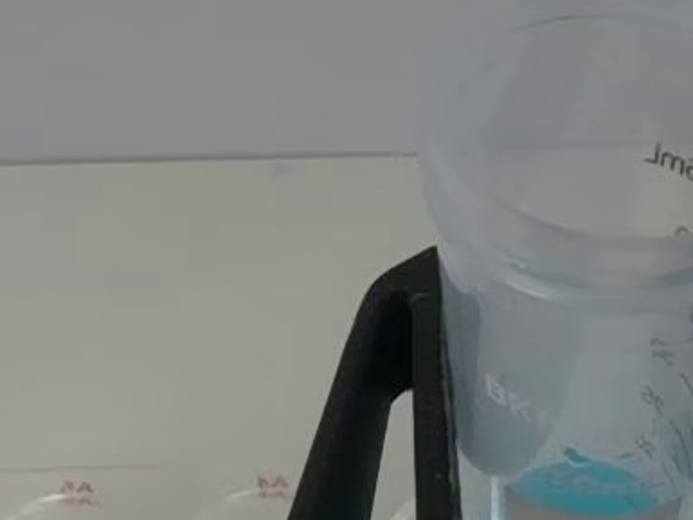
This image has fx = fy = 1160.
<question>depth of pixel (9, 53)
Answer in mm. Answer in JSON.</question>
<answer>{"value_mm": 387}</answer>
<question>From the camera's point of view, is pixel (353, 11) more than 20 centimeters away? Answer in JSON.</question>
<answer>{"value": true}</answer>
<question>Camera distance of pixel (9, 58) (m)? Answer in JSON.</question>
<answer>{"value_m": 0.388}</answer>
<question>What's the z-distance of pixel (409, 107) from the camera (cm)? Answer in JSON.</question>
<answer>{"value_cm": 39.5}</answer>
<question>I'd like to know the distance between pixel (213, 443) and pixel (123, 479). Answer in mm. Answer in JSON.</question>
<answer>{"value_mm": 26}</answer>
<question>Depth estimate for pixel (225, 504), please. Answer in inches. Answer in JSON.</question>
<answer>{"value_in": 12.6}</answer>
